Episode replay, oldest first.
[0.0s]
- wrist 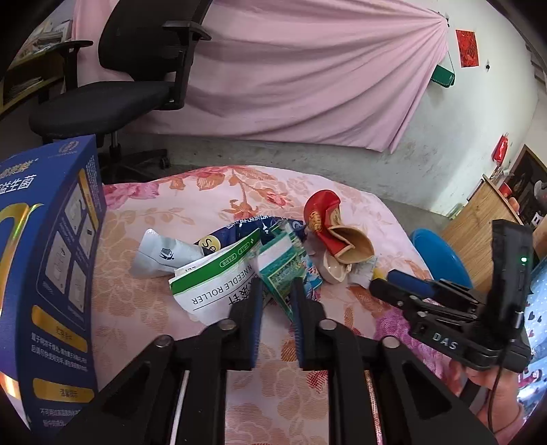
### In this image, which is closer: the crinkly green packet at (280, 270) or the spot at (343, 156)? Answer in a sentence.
Of the crinkly green packet at (280, 270) and the spot at (343, 156), the one in front from the camera's view is the crinkly green packet at (280, 270).

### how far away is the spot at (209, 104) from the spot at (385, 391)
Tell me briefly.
Straight-line distance, the spot at (385, 391) to the spot at (209, 104): 98.2cm.

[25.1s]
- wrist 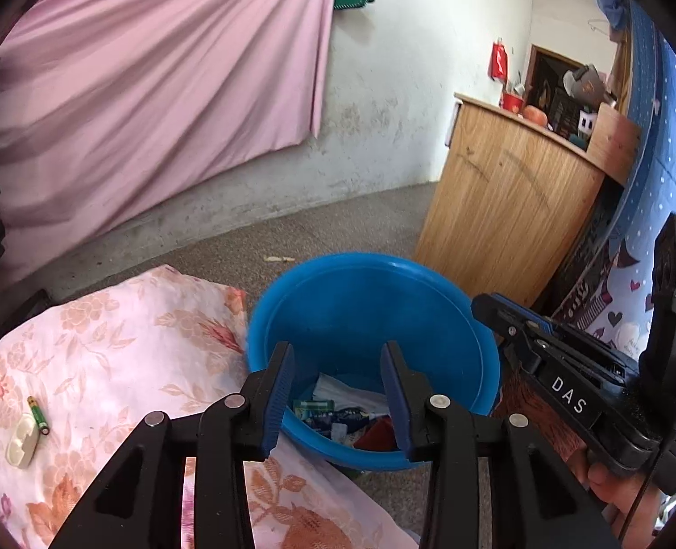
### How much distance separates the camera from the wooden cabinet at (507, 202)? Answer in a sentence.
In camera coordinates, the wooden cabinet at (507, 202) has a depth of 55.7cm.

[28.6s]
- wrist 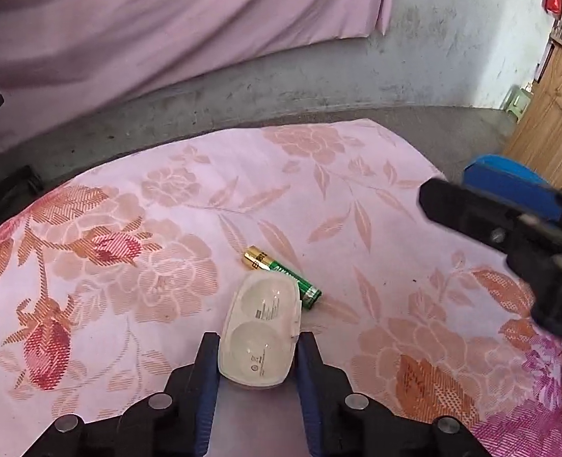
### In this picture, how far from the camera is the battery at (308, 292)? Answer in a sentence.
The battery at (308, 292) is at a depth of 13.8cm.

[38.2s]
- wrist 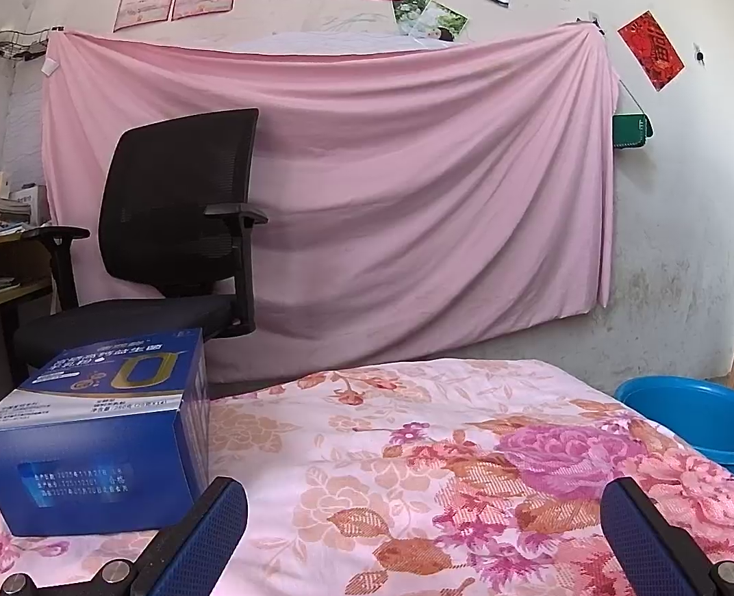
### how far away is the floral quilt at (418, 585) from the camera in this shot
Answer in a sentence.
Looking through the camera, the floral quilt at (418, 585) is about 14.9cm away.

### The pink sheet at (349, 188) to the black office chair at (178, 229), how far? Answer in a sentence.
In the real scene, the pink sheet at (349, 188) and the black office chair at (178, 229) are separated by 47.8cm, point to point.

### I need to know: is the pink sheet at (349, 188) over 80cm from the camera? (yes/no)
Yes.

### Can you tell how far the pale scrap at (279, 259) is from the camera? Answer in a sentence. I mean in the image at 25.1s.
The pale scrap at (279, 259) is at a depth of 105.9cm.

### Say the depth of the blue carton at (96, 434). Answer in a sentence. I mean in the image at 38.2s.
Along the camera's viewing axis, the blue carton at (96, 434) is 17.7cm out.

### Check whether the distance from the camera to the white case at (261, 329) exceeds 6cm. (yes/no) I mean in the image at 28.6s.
Yes.

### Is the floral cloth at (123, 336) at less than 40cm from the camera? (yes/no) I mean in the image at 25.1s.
Yes.

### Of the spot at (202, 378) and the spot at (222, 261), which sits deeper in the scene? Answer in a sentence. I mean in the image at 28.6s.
Checking the spot at (202, 378) against the spot at (222, 261), the farther from the camera turns out to be the spot at (222, 261).

